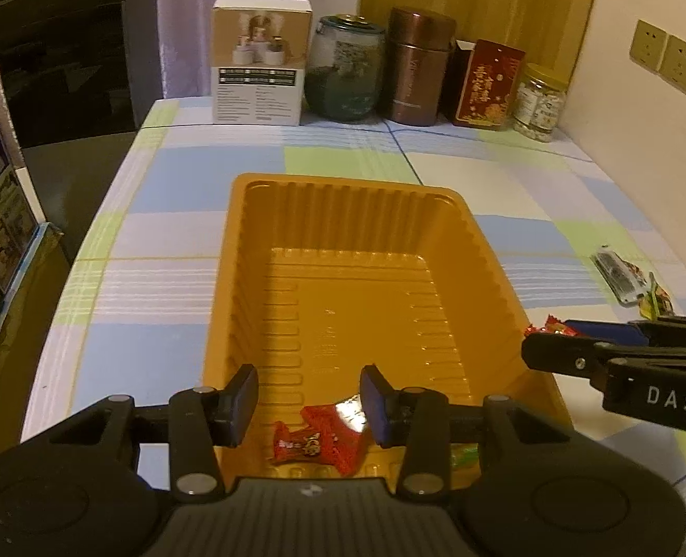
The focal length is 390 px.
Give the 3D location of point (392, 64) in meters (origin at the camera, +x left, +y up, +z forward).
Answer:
(-0.086, 0.346, 0.559)

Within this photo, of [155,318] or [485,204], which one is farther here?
[485,204]

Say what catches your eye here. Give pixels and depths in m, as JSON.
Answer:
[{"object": "ribbed orange plastic tray", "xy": [357, 241], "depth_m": 0.368}, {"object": "checked pastel tablecloth", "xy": [503, 184], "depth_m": 0.519}]

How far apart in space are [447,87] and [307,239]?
467 mm

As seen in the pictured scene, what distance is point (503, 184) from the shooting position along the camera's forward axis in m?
0.519

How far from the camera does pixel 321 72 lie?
1.752ft

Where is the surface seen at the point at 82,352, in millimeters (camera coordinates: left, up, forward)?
(200, -58, 248)

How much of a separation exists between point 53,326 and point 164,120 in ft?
1.287

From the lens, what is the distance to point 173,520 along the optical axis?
48 millimetres

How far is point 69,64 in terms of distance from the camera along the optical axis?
0.525 m

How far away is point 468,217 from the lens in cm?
33.8

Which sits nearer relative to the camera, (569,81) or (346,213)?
(346,213)

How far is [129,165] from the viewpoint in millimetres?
429

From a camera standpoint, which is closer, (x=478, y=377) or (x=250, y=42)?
(x=478, y=377)

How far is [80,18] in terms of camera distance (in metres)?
0.467

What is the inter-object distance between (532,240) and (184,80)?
140.2cm

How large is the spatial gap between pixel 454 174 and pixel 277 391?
395 millimetres

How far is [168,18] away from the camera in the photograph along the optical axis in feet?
3.563
